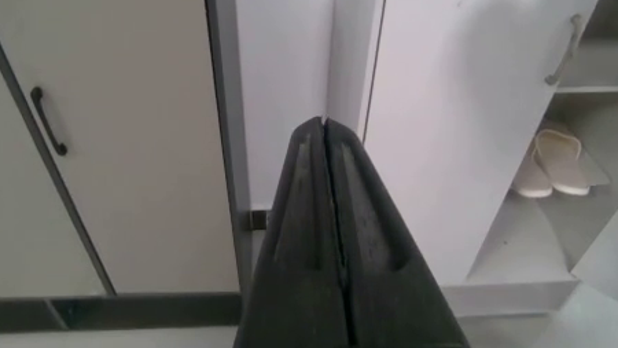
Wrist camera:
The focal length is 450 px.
1. Need the closer of the white cabinet seen at x=452, y=118 and the surface at x=81, y=51 to the camera.
surface at x=81, y=51
2. Need the closer of the surface at x=603, y=315 and the surface at x=159, y=40 to the camera.
surface at x=159, y=40
3. Need the closer of the surface at x=77, y=256 and the surface at x=66, y=26 to the camera.
surface at x=66, y=26
4. Depth estimate for the surface at x=72, y=98, please. Give it in centimetres. Number only.
55.2
5. From the camera, how far is the surface at x=374, y=76 (centimetres)? Number only.
56.6
